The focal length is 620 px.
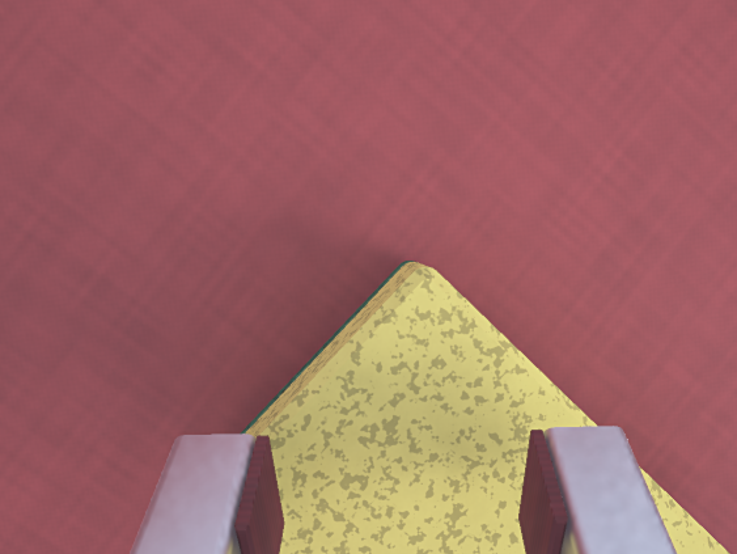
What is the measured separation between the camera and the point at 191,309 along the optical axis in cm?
13.8

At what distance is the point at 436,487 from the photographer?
114 millimetres

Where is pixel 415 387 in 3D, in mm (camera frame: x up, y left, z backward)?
(-20, -9, -112)

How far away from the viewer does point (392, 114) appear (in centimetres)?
13.7

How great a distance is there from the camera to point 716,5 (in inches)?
5.45

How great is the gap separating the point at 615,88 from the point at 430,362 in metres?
0.079

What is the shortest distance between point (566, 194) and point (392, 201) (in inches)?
1.58

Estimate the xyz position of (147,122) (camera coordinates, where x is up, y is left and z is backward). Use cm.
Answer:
(3.2, 4.6, -13.4)

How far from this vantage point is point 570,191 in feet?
0.459

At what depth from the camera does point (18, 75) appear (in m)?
0.132

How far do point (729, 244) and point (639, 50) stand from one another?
50 millimetres

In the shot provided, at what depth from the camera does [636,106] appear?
0.457 ft

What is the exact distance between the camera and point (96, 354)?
13.7cm
